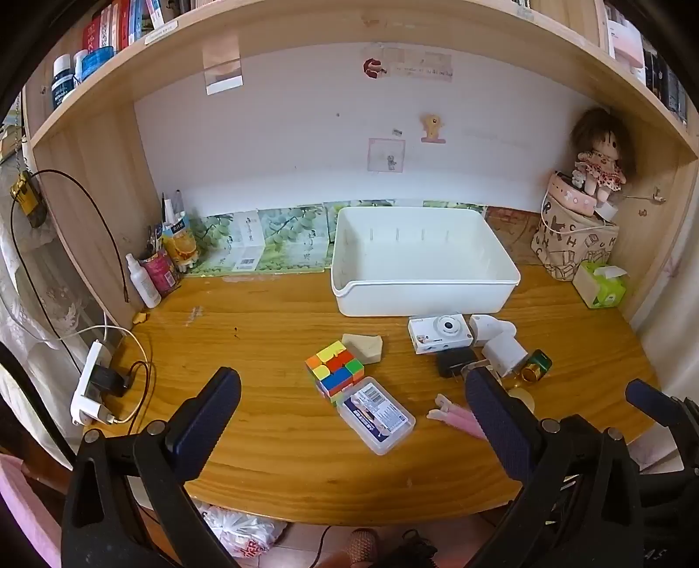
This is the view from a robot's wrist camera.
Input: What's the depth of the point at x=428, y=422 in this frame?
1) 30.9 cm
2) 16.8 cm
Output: 1
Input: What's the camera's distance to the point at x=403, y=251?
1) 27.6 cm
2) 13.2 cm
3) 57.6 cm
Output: 3
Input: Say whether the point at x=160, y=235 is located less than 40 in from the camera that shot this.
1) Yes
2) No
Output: 1
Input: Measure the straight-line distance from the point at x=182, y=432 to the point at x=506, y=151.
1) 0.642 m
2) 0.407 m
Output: 1
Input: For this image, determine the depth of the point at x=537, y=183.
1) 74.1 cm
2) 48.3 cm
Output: 2
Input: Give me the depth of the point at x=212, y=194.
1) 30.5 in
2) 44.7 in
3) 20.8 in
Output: 3
